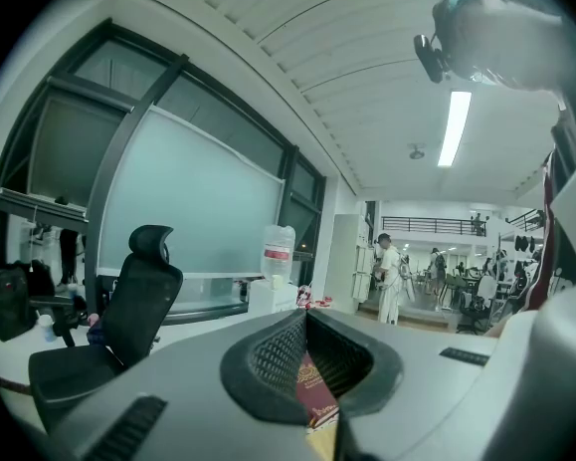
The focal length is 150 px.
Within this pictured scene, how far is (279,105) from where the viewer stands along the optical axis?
1369 millimetres

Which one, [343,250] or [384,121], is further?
[343,250]

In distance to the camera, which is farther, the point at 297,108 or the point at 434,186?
the point at 434,186

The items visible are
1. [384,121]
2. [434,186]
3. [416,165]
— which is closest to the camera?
[384,121]

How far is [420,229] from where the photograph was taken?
5042mm

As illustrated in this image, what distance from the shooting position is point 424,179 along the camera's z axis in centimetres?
220.2

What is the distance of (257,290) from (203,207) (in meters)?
0.835

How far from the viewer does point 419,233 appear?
5032mm

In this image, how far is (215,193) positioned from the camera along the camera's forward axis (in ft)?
4.298

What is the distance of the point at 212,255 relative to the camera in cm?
131.2

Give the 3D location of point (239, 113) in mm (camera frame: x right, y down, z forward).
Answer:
(-568, -1319, 1444)

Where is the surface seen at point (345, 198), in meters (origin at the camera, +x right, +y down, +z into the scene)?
(1.143, -0.648, 2.848)

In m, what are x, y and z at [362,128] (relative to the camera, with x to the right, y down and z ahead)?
(0.981, -1.403, 1.697)

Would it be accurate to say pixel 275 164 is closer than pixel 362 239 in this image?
Yes

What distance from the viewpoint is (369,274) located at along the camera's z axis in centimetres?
221.6

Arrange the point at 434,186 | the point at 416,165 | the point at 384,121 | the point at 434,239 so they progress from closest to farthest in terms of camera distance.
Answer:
1. the point at 384,121
2. the point at 416,165
3. the point at 434,186
4. the point at 434,239

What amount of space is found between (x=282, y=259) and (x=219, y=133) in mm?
1377

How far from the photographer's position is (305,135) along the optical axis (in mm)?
1780

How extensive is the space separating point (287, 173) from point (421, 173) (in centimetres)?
247.2

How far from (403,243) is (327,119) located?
245.44 inches

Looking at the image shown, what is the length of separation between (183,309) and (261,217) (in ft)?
4.022

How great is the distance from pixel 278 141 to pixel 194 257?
1717 millimetres

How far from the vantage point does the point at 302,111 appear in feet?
5.022
